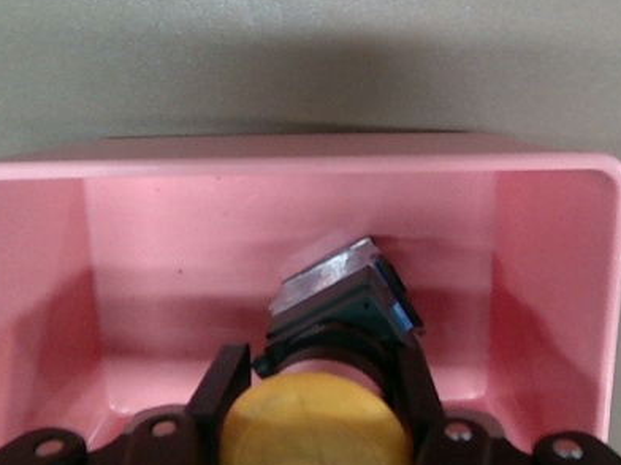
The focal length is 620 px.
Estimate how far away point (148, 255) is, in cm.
18.9
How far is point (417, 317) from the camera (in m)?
0.185
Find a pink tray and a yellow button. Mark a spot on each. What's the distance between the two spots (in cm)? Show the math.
Pink tray: pixel (80, 277), depth: about 18.0 cm
Yellow button: pixel (316, 449), depth: about 11.7 cm
Difference in the image plane: about 7.8 cm
Depth difference = 18.0 - 11.7 = 6.3 cm
Straight-line distance = sqrt(difference in the image plane^2 + depth difference^2) = sqrt(7.8^2 + 6.3^2) = 10.0 cm
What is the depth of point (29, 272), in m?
0.153
